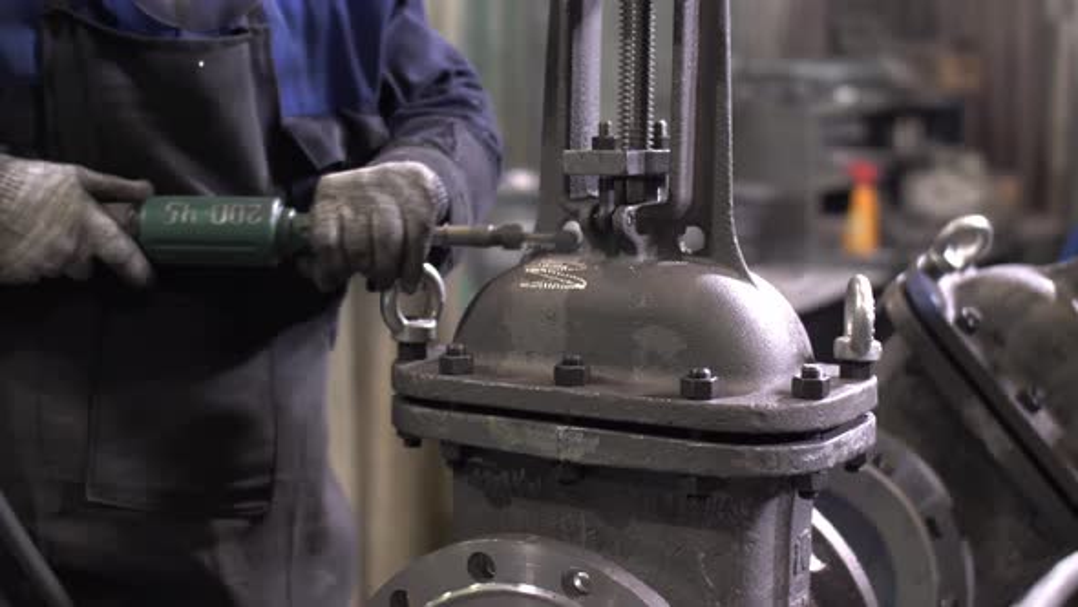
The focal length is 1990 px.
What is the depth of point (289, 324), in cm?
174.6
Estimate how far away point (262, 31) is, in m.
1.677
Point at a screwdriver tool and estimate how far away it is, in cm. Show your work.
Position in the image: (276, 233)
Edges: (108, 211), (580, 240)
Apparent size = sqrt((580 - 108)^2 + (240 - 211)^2) = 473 px
Real size: about 35.5 cm
Depth = focal length * real size / apparent size = 1990 * 35.5 / 473 = 149.4 cm
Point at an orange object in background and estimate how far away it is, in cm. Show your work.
Position in the image: (863, 212)
Edges: (861, 256), (865, 163)
Apparent size = sqrt((865 - 861)^2 + (256 - 163)^2) = 93 px
Real size: about 21.0 cm
Depth = focal length * real size / apparent size = 1990 * 21.0 / 93 = 449.4 cm
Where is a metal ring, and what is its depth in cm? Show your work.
Position in the image: (428, 315)
Edges: (393, 335), (441, 275)
Apparent size = sqrt((441 - 393)^2 + (335 - 275)^2) = 77 px
Real size: about 5.6 cm
Depth = focal length * real size / apparent size = 1990 * 5.6 / 77 = 144.7 cm
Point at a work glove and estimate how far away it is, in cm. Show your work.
Position in the image: (375, 225)
Edges: (309, 275), (437, 178)
Apparent size = sqrt((437 - 309)^2 + (275 - 178)^2) = 161 px
Real size: about 12.4 cm
Depth = focal length * real size / apparent size = 1990 * 12.4 / 161 = 153.3 cm
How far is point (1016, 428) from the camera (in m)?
1.512
